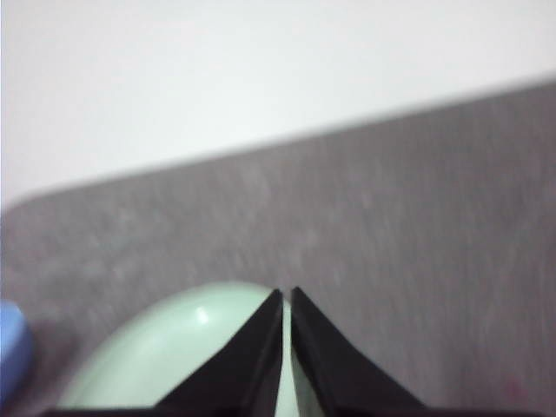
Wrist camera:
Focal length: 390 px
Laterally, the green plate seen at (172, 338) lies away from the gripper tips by 10.5 cm to the left.
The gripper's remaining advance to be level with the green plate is 19.3 cm.
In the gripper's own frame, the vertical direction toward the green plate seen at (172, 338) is down.
